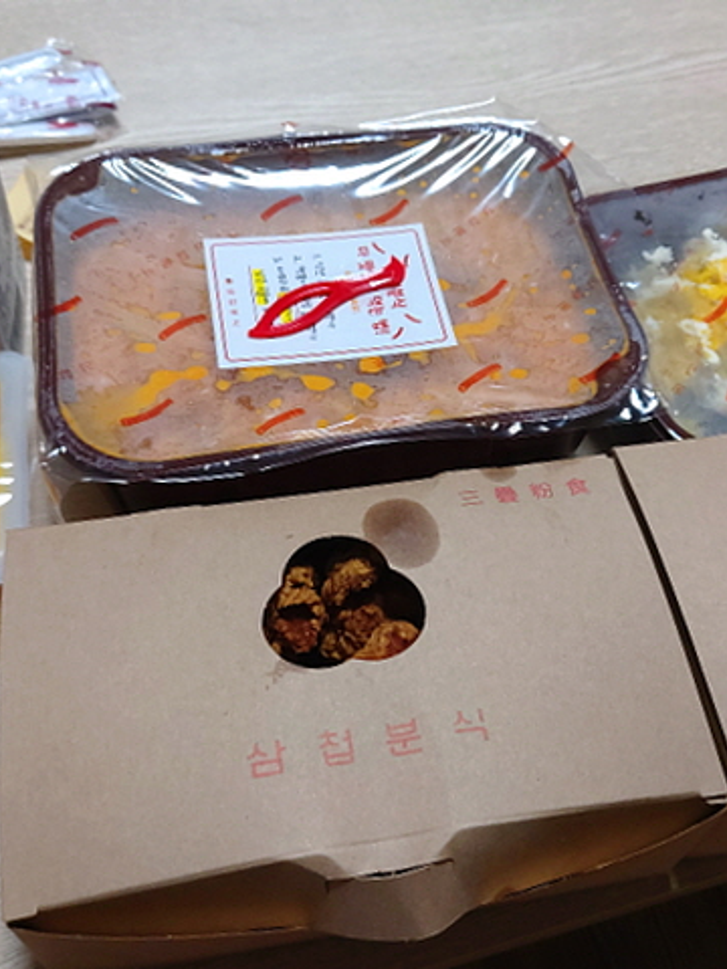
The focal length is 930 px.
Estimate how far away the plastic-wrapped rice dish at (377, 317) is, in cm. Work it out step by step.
Opposite edges: (37, 378), (641, 329)
Actual span ≈ 24.5 cm
Span in pixels = √((641 - 37)² + (378 - 329)²) = 606 px
Depth = focal length · actual span / span in pixels = 930 · 24.5 / 606 = 37.6 cm
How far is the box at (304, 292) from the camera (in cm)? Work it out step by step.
Opposite edges: (35, 380), (635, 315)
Actual span ≈ 24.4 cm
Span in pixels = √((635 - 35)² + (380 - 315)²) = 604 px
Depth = focal length · actual span / span in pixels = 930 · 24.4 / 604 = 37.6 cm
